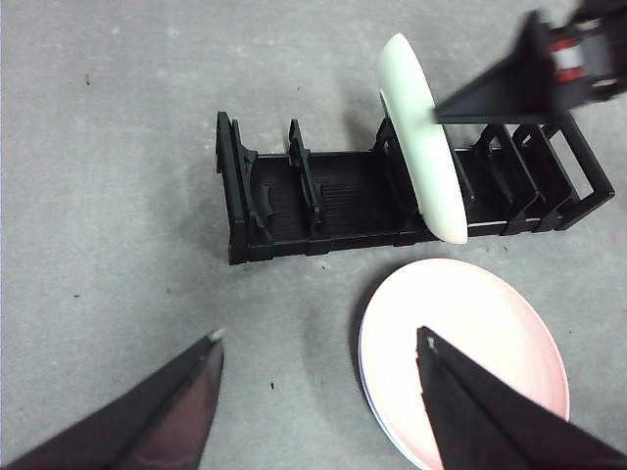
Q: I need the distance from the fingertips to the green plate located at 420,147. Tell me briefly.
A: 23.8 cm from the fingertips.
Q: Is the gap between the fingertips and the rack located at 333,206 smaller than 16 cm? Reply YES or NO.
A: NO
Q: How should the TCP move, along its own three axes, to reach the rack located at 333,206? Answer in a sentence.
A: In gripper coordinates, the offset from the fingertips to the rack located at 333,206 is 1.3 cm to the right, 6.3 cm down and 34.4 cm forward.
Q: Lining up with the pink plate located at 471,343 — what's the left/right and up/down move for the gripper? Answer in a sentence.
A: Go 14.6 cm to the right and 18.0 cm down.
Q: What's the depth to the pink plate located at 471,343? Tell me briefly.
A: Somewhere near 43.5 cm.
